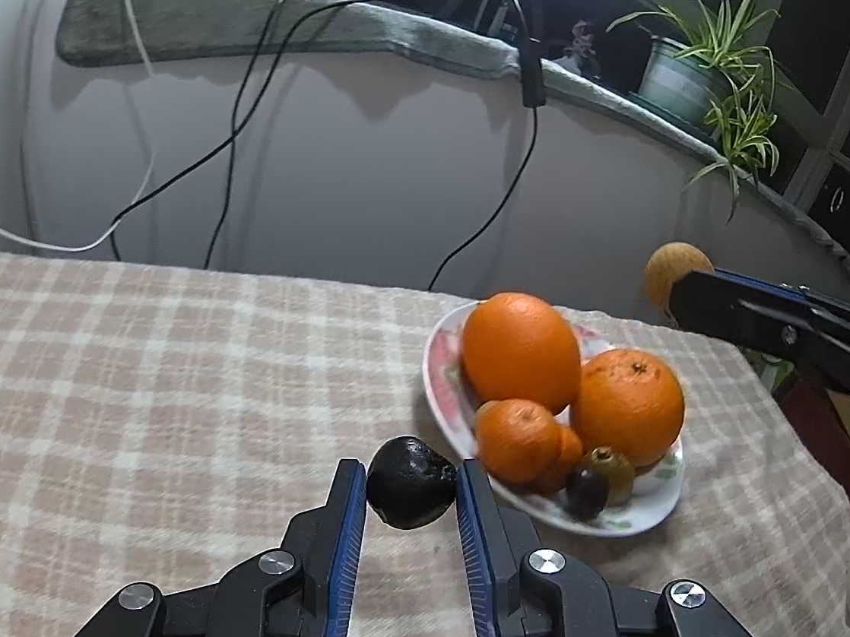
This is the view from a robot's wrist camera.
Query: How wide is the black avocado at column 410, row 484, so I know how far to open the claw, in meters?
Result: 0.025 m
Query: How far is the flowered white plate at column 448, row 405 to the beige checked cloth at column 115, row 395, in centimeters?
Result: 17.8 cm
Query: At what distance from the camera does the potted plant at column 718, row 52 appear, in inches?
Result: 17.0 in
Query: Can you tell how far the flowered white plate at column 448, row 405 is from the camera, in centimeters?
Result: 24.3 cm
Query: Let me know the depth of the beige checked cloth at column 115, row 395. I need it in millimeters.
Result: 209 mm
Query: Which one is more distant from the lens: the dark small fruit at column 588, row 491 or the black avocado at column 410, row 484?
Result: the dark small fruit
